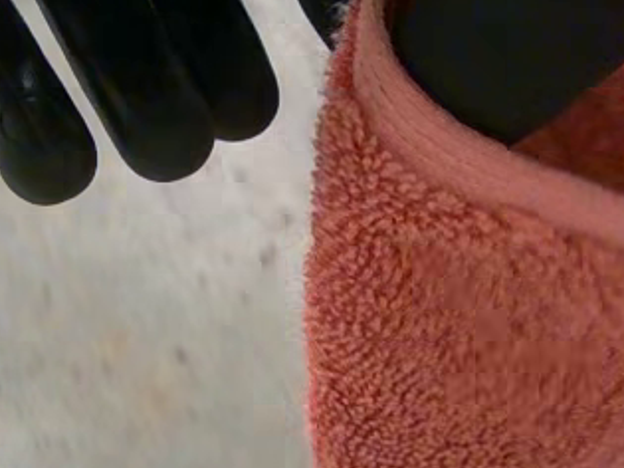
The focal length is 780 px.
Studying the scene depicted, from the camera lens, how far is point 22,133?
0.391 feet

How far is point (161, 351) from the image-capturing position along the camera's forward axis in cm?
60.8

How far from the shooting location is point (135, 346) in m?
0.615

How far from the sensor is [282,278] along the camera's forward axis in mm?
624

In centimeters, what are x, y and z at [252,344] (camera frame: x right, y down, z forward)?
(-4.6, 8.3, 59.7)

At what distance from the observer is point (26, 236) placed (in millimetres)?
696

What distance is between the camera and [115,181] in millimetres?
712

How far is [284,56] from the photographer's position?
765 millimetres

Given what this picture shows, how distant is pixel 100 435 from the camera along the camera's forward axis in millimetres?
580

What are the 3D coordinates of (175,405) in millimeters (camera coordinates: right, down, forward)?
(-102, 127, 582)

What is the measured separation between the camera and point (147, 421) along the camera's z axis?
579 mm

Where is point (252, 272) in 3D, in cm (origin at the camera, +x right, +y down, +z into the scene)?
(-4.9, 3.1, 63.1)

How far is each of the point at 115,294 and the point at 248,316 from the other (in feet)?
0.394
